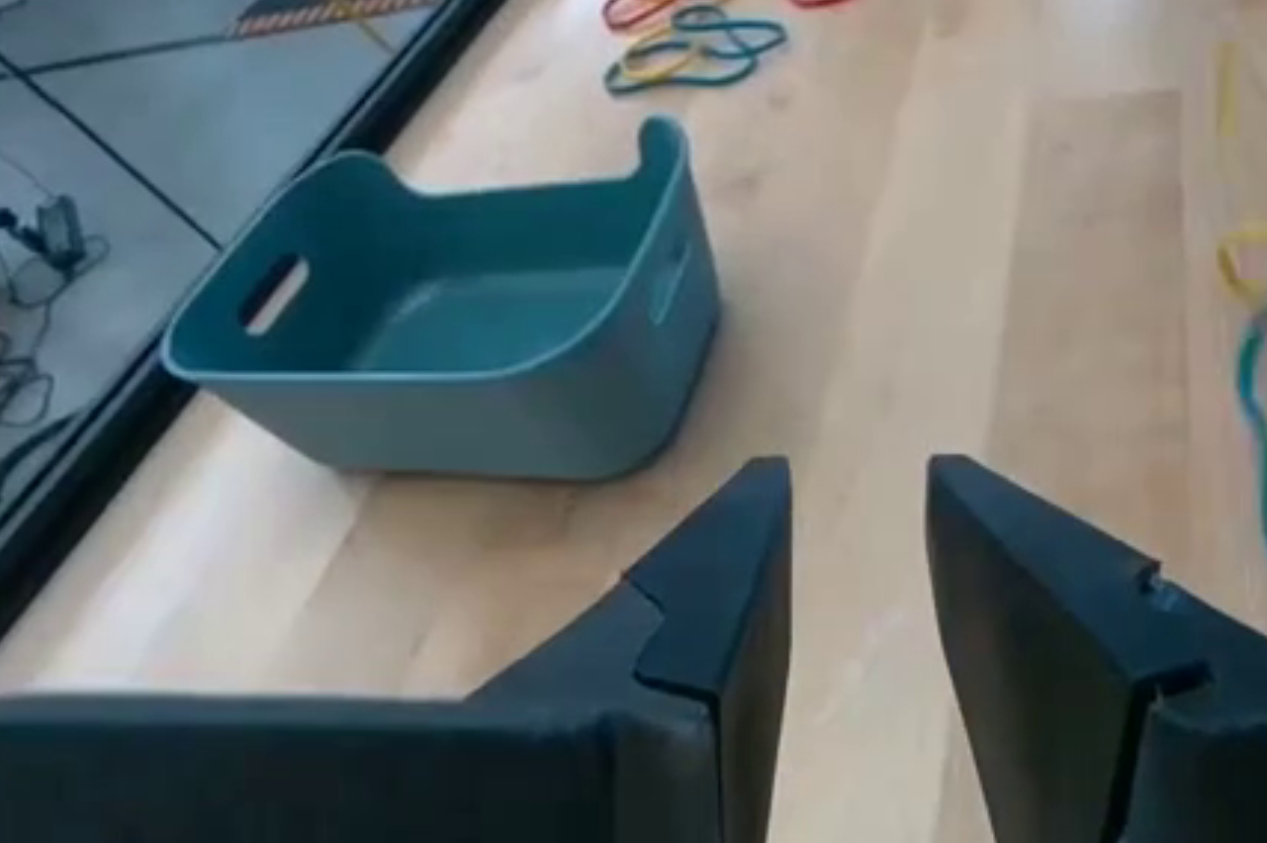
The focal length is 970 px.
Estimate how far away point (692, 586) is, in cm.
7.4
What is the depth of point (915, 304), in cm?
28.5
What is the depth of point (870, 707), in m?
0.21
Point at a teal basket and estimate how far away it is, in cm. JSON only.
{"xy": [440, 333], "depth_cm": 34.0}
